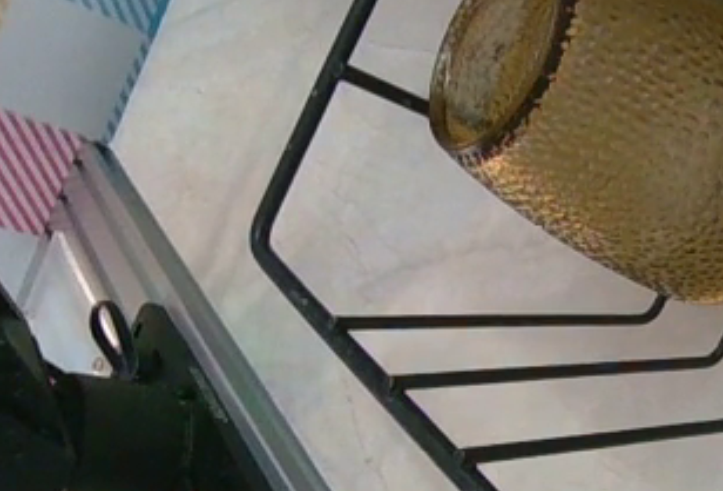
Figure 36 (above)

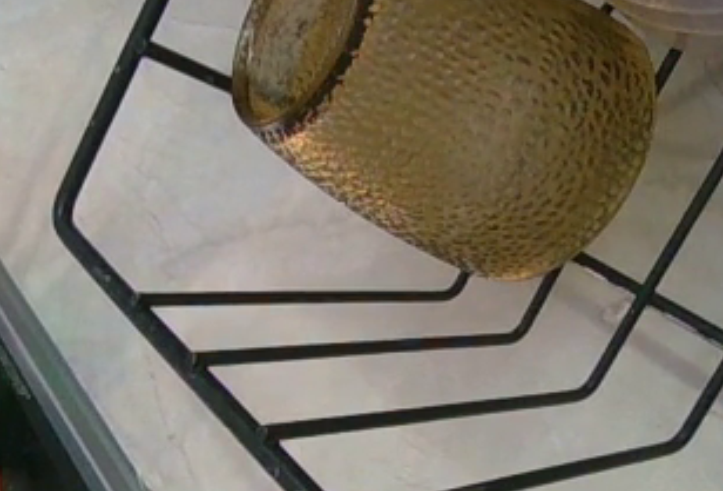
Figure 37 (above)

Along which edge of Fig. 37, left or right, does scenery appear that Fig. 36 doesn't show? right
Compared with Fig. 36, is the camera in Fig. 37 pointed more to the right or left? right
